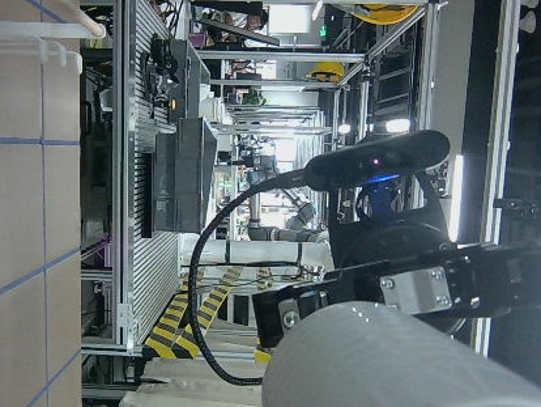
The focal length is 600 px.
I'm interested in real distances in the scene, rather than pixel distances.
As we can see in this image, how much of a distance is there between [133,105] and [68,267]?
76.3 centimetres

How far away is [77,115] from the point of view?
4.275 feet

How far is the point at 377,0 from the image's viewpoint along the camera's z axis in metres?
1.953

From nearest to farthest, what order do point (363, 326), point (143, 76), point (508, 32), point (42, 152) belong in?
point (363, 326) < point (42, 152) < point (508, 32) < point (143, 76)

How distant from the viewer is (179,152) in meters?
2.067

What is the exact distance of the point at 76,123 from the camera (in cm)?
129.3

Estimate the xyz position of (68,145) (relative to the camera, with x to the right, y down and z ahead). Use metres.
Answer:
(-0.424, -0.121, 1.252)

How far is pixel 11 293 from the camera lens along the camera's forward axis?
970 mm

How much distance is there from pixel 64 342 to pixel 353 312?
1211 millimetres

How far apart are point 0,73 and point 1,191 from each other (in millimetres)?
181

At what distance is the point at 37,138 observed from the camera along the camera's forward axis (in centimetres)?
107.7

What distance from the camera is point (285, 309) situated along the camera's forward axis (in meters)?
0.272

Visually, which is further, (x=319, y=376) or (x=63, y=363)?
(x=63, y=363)

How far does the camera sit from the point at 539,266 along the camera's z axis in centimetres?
27.1

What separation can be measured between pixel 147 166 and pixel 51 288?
0.937 m

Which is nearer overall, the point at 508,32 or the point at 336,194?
the point at 336,194

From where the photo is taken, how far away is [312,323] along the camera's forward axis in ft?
0.591

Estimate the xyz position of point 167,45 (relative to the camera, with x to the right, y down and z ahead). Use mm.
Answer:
(-379, -581, 2244)

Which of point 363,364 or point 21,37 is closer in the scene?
point 363,364

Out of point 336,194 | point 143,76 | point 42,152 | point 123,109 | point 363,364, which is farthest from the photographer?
point 143,76

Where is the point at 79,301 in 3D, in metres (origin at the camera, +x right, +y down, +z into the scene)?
(-0.442, 0.226, 1.357)

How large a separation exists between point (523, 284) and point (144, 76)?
1860 millimetres

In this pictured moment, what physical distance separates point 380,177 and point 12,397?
0.882 m
